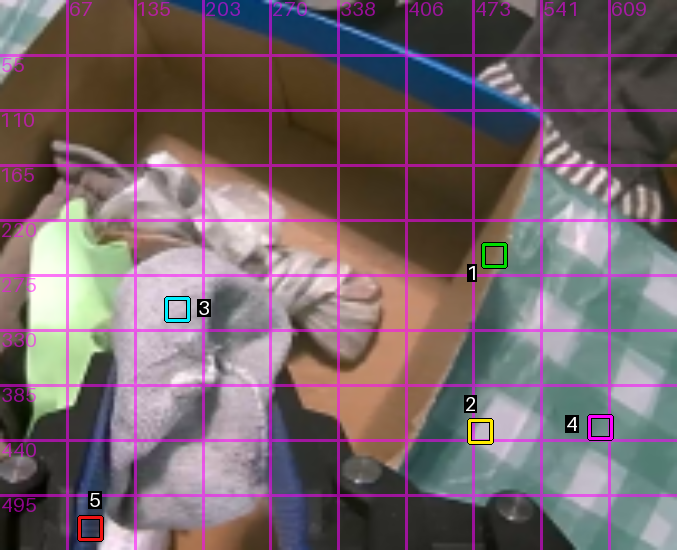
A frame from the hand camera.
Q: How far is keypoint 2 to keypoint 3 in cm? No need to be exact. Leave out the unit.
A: 21
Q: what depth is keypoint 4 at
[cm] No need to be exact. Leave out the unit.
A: 26
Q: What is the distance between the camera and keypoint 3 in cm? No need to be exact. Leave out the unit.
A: 11
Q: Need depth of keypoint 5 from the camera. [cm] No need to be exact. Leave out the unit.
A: 7
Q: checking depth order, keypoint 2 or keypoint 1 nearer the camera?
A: keypoint 1
